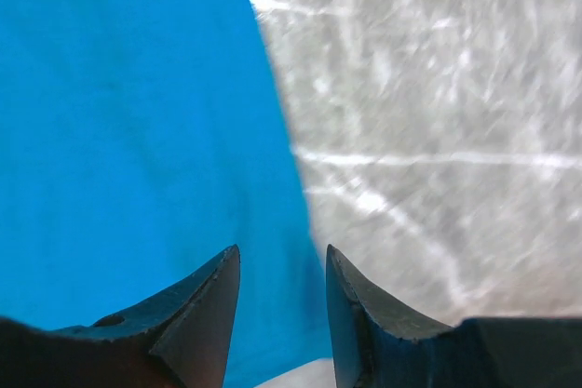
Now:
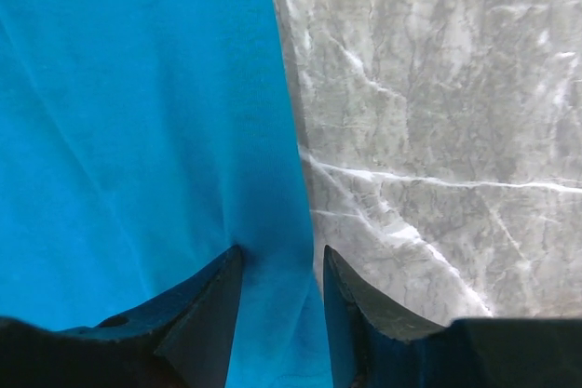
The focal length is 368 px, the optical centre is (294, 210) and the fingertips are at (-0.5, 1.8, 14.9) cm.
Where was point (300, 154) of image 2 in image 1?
[293, 149]
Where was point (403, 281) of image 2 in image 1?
[379, 242]
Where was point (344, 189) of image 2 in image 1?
[325, 171]
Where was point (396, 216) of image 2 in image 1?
[365, 188]
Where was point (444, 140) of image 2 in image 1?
[386, 132]
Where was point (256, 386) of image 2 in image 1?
[267, 349]
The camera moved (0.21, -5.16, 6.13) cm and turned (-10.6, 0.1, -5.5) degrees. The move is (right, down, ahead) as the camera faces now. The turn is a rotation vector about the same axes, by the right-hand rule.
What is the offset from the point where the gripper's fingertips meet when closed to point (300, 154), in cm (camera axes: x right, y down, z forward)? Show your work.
Match in image 1: (293, 149)
Lens distortion: small
With the camera's turn undone = (293, 149) rotated by (10.6, -0.1, 5.5) degrees = (302, 76)
Parallax in y = 76 - 154 = -78 px
Pixels from centre = 76 - 210 = -134 px
Depth = (focal length * move down - pixels from centre * move ahead) / parallax = (368 * (-5.16) - (-134) * 6.13) / (-78) = (-1898.88 - (-821.42)) / (-78) = -1077.46 / (-78) = 13.8 cm
Right of the camera = (x - centre x) * depth / focal length = (300 - 294) * 13.8 / 368 = 0.2 cm
Down from the camera = (y - centre y) * depth / focal length = (154 - 210) * 13.8 / 368 = -2.1 cm
Offset = (right, down, depth) - fingertips = (0.2, -2.1, 13.8) - (-0.5, 1.8, 14.9) = (0.7, -3.9, -1.1) cm
If I closed now, would that point be between the fingertips? no
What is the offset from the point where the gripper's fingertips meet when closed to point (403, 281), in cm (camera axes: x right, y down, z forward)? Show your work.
Match in image 1: (379, 242)
Lens distortion: small
With the camera's turn undone = (379, 242) rotated by (10.6, -0.1, 5.5) degrees = (378, 182)
Parallax in y = 182 - 281 = -99 px
Pixels from centre = 182 - 210 = -28 px
Depth = (focal length * move down - pixels from centre * move ahead) / parallax = (368 * (-5.16) - (-28) * 6.13) / (-99) = (-1898.88 - (-171.64)) / (-99) = -1727.24 / (-99) = 17.4 cm
Right of the camera = (x - centre x) * depth / focal length = (403 - 294) * 17.4 / 368 = 5.2 cm
Down from the camera = (y - centre y) * depth / focal length = (281 - 210) * 17.4 / 368 = 3.4 cm
Offset = (right, down, depth) - fingertips = (5.2, 3.4, 17.4) - (-0.5, 1.8, 14.9) = (5.7, 1.6, 2.5) cm
If I closed now, would that point be between the fingertips? no
